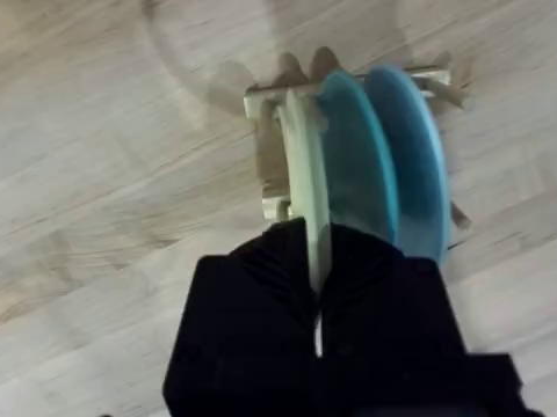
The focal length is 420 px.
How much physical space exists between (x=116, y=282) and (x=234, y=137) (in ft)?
0.468

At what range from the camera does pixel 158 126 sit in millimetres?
275

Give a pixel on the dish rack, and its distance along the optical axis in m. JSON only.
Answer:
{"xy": [275, 209], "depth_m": 0.283}

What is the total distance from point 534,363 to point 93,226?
0.388m

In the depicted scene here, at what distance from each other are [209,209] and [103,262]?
8.8 cm

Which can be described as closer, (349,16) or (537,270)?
(349,16)

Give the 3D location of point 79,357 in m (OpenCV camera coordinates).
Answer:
(-0.157, 0.119, 0.353)

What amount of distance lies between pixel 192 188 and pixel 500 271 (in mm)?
247

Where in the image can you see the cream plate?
(306, 163)

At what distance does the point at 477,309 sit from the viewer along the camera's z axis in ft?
1.125

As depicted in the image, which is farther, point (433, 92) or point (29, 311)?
point (29, 311)

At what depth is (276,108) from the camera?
0.864 ft

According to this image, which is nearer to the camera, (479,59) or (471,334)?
(479,59)

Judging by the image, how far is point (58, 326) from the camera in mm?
340

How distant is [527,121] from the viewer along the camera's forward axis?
0.902 ft

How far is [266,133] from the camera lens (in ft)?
0.909

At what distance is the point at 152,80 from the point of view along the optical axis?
0.263 metres

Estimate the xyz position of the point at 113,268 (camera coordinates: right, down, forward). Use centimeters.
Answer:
(-11.9, 4.3, 31.8)

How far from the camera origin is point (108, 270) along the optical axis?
0.319 meters
